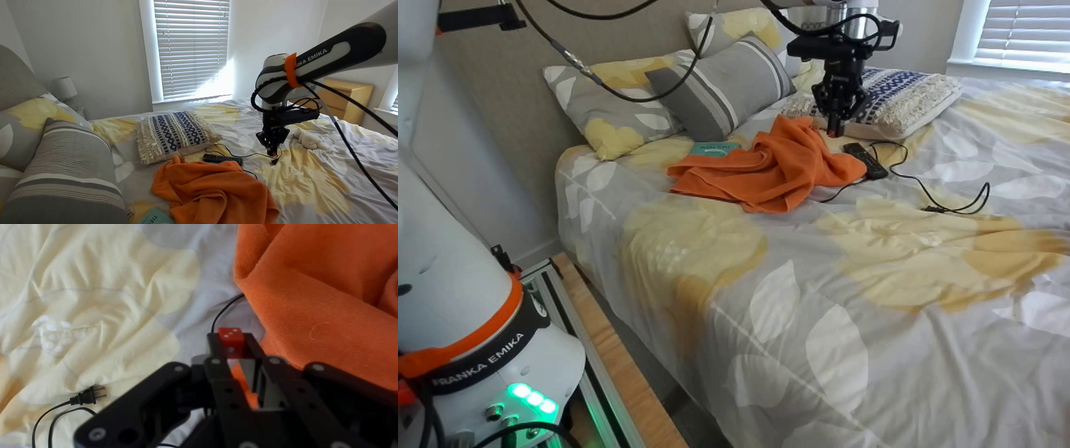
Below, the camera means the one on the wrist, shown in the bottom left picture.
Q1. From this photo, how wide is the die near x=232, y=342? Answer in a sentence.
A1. A grasp on the die near x=232, y=342 requires a jaw opening of about 14 mm.

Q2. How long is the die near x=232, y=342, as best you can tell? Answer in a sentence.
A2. Taking its longest dimension, the die near x=232, y=342 measures about 21 mm.

